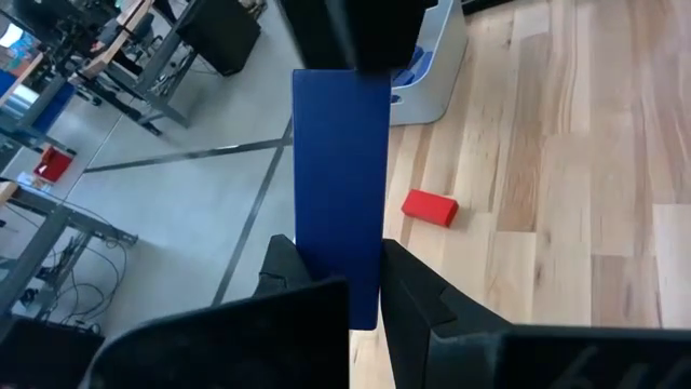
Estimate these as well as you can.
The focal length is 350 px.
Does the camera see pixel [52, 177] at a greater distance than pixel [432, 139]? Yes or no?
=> yes
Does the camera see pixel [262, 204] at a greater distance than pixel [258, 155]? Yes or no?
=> no
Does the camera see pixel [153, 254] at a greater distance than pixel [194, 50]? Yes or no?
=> no
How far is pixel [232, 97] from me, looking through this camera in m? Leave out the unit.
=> 3.07
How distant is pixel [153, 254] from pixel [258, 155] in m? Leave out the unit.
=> 1.05
